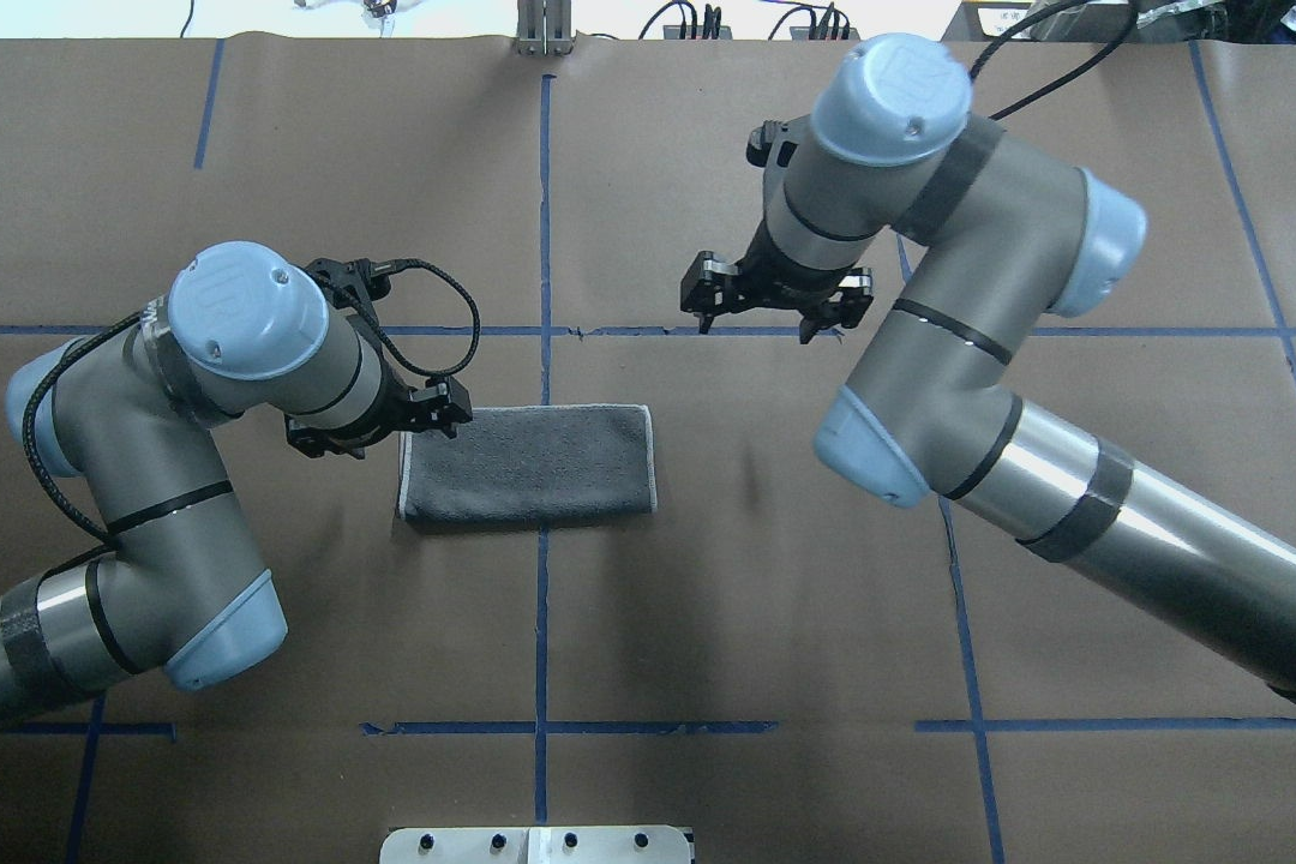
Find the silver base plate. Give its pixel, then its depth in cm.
(405, 844), 70.9 cm
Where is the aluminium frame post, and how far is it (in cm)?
(544, 27), 99.1 cm
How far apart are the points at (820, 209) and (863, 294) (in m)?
0.156
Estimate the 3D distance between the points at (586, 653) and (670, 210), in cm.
49.8
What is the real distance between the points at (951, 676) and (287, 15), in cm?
118.4
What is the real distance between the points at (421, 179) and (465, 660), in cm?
54.4
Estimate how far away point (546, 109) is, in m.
1.001
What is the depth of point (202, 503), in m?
0.501
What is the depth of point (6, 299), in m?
0.900
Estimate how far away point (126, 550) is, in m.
0.495
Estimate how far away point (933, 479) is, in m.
0.500
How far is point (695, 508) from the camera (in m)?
0.829
